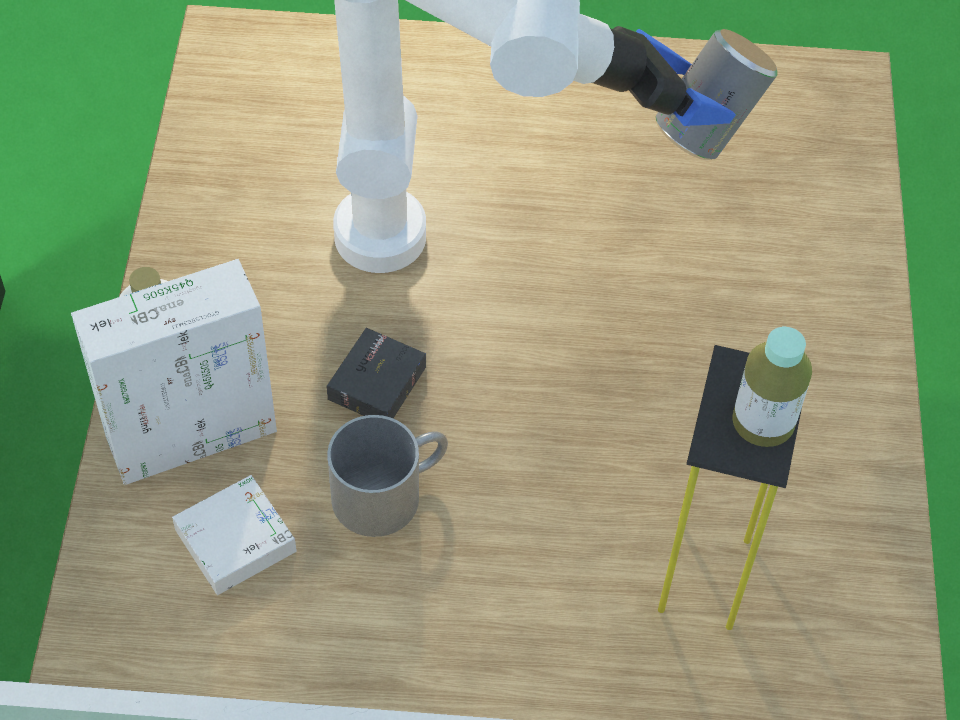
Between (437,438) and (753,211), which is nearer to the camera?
(437,438)

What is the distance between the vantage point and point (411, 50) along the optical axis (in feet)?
6.897

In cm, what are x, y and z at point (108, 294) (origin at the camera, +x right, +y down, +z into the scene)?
(-56.5, -10.0, 267.6)

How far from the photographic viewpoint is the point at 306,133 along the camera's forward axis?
2023 mm

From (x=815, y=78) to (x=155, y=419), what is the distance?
2.975ft

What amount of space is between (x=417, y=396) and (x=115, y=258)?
104.1 cm

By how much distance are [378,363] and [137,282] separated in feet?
0.852

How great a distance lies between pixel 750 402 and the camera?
1.416 metres

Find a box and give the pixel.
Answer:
(234,534)

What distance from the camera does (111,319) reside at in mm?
1601

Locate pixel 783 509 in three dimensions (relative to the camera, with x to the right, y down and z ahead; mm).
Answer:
(303, 149, 1756)

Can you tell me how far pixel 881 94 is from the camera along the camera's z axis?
208.0cm

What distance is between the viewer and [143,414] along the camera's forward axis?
5.482 ft

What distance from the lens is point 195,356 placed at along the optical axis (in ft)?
5.359

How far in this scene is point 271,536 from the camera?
1693mm

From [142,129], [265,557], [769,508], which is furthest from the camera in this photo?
[142,129]

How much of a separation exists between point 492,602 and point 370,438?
0.202 meters
